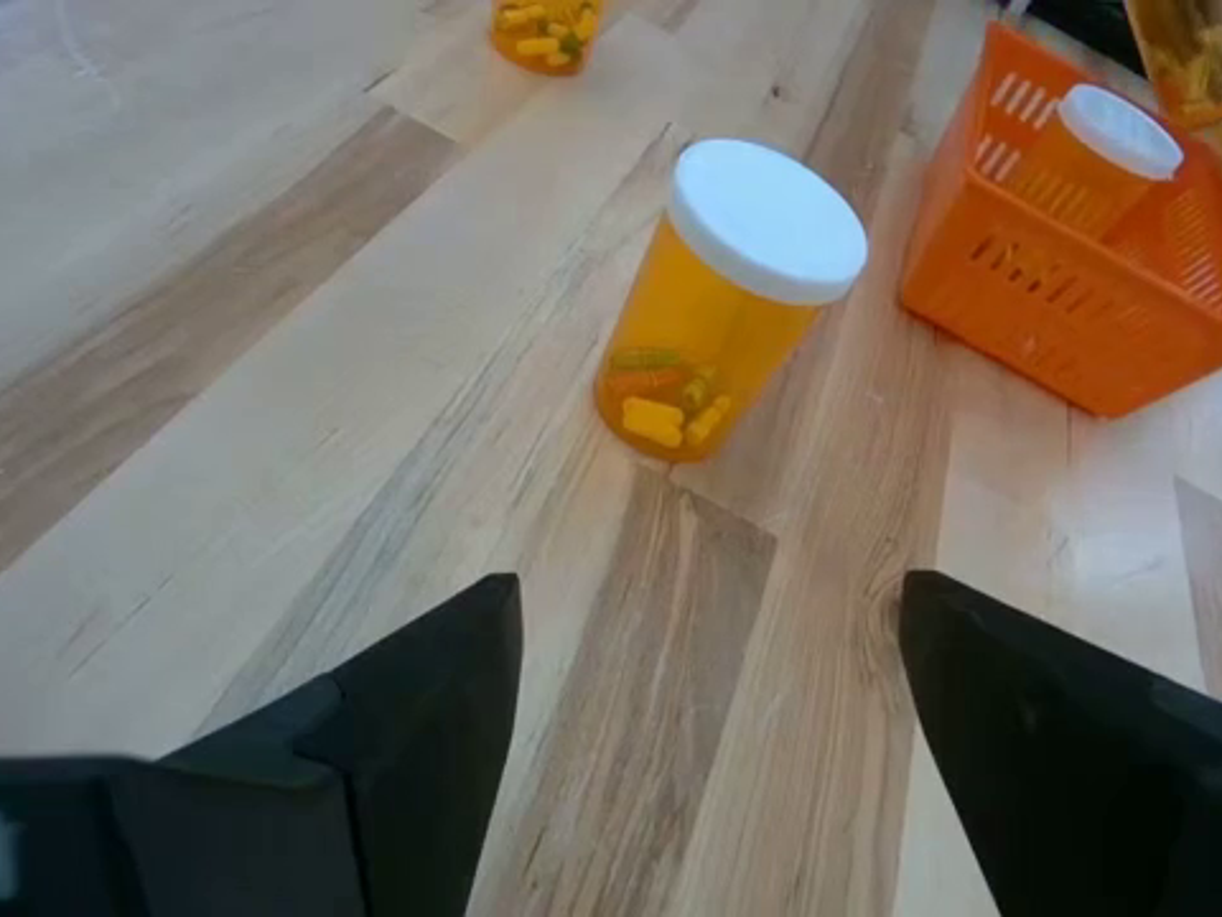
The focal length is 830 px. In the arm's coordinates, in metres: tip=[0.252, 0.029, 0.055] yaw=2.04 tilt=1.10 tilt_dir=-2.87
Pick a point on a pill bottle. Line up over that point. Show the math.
Pill bottle: pixel (721, 301)
Where the gripper would land: (574, 782)
Offset right in the image: about 0.009 m
Offset up in the image: about 0.080 m
Image right, in the arm's axes = (cos(yaw), sin(yaw)) = (cos(2.04), sin(2.04)) = (-0.452, 0.892)
Image up, in the arm's axes = (-sin(yaw), cos(yaw)) = (-0.892, -0.452)
Move = offset right * image right + offset up * image up = 0.009 * (-0.452, 0.892) + 0.080 * (-0.892, -0.452) = (-0.075, -0.028) m
New position = tip + move = (0.252, 0.029) + (-0.075, -0.028) = (0.177, 0.001) m
Length of the move = sqrt((-0.075)^2 + (-0.028)^2) = 0.080 m
Already lined up (within 0.02 m)? 0.080 >= 0.02, so no
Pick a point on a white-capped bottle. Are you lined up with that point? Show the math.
White-capped bottle: pixel (1108, 146)
Where the gripper would land: (574, 782)
Offset right in the image: about 0.153 m
Offset up in the image: about 0.207 m
Image right, in the arm's axes = (cos(yaw), sin(yaw)) = (cos(2.04), sin(2.04)) = (-0.452, 0.892)
Image up, in the arm's axes = (-sin(yaw), cos(yaw)) = (-0.892, -0.452)
Move = offset right * image right + offset up * image up = 0.153 * (-0.452, 0.892) + 0.207 * (-0.892, -0.452) = (-0.254, 0.043) m
New position = tip + move = (0.252, 0.029) + (-0.254, 0.043) = (-0.002, 0.072) m
Length of the move = sqrt((-0.254)^2 + 0.043^2) = 0.258 m
Lined up (within 0.02 m)? 0.258 >= 0.02, so no
